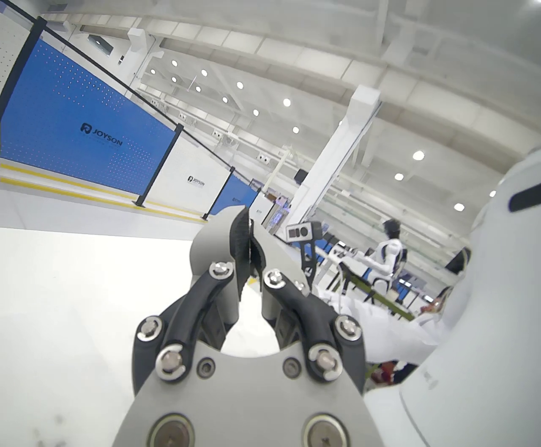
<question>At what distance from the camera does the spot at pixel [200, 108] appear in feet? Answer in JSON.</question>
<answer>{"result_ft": 22.1}</answer>
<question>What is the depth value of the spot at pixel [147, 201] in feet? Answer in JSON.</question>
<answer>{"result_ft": 8.7}</answer>
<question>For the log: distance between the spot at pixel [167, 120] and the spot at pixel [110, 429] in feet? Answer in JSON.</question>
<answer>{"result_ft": 8.9}</answer>
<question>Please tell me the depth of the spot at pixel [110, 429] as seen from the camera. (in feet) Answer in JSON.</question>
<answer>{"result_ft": 0.7}</answer>
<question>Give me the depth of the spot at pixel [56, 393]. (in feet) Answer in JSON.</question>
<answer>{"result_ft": 0.7}</answer>
